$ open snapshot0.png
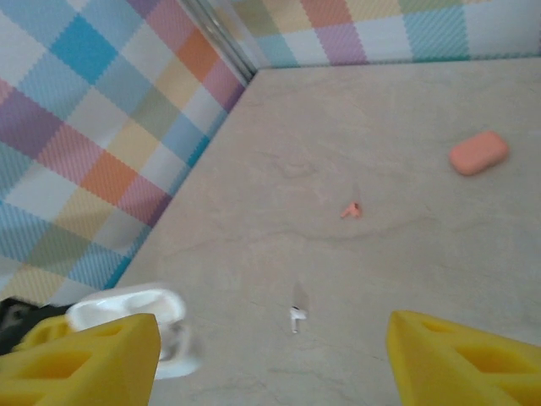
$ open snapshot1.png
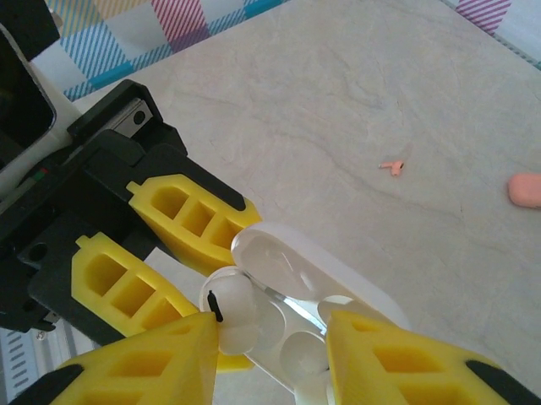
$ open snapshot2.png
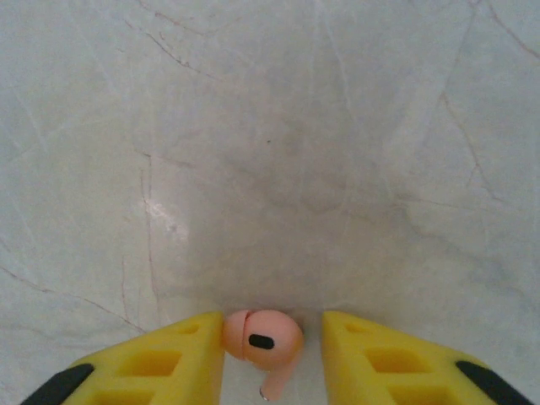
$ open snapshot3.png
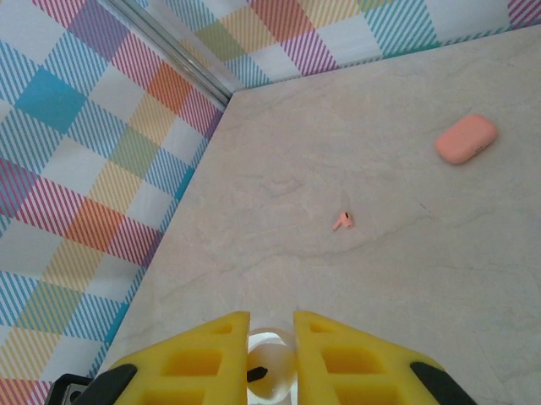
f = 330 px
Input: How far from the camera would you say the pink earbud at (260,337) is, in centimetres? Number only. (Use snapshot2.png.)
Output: 8.4
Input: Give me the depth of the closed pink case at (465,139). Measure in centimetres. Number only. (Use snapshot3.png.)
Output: 37.3
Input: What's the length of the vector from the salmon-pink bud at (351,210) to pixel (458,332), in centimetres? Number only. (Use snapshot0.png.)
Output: 40.3
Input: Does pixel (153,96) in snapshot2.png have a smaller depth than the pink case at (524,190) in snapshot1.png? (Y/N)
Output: Y
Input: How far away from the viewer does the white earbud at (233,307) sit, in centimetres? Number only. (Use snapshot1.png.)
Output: 9.2
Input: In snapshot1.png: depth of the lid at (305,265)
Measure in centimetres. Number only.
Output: 9.2
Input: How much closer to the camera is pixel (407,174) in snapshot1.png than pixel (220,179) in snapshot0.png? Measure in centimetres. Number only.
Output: 23.4
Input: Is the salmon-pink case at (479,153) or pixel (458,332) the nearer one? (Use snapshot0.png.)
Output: pixel (458,332)
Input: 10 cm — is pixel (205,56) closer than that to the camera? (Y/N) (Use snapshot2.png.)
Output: Y
